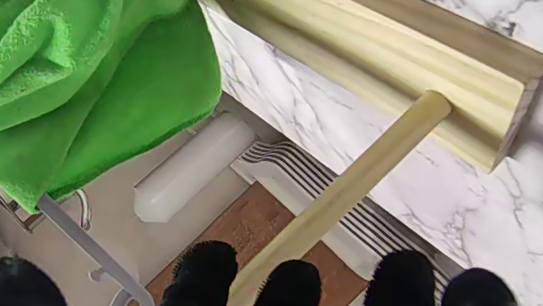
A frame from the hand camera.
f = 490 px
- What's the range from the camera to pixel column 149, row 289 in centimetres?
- 50 centimetres
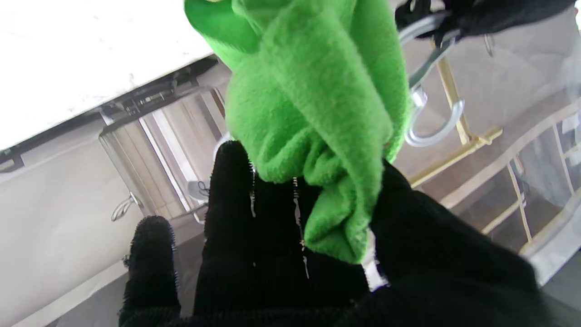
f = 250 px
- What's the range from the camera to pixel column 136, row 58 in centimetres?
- 39 centimetres
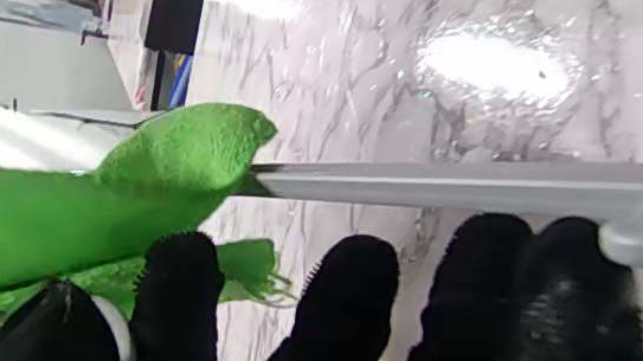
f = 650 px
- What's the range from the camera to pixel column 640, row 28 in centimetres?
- 20 centimetres
